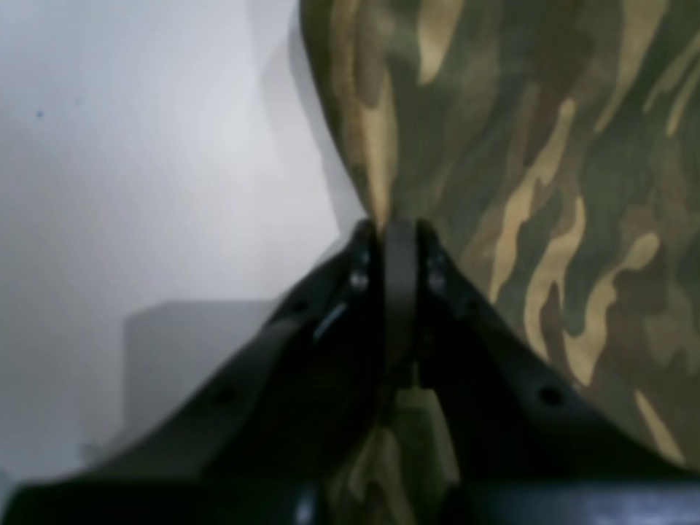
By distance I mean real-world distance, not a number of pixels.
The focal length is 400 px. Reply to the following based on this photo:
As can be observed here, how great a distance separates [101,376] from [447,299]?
110 mm

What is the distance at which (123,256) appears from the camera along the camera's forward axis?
0.423 ft

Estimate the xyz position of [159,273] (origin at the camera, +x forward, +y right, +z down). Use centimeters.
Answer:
(12.7, -5.8, 0.3)

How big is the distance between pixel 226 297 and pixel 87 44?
89 millimetres

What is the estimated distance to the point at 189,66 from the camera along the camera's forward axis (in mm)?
125

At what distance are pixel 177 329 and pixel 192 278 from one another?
0.054 feet

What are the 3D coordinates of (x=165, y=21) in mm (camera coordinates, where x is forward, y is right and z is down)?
(127, -55, -73)

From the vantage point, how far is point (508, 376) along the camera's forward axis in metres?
0.064

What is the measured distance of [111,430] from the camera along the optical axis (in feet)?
0.425

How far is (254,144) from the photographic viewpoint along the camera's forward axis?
122 mm

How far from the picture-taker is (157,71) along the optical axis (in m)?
0.127

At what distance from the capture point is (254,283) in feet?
0.402

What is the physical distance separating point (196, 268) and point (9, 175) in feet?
0.221

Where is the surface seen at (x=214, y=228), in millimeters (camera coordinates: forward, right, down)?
(124, -40, -10)

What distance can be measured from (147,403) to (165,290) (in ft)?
0.116

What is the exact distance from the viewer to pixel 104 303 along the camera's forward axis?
0.130 metres

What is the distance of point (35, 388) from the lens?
133mm

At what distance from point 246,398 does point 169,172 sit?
0.289 ft
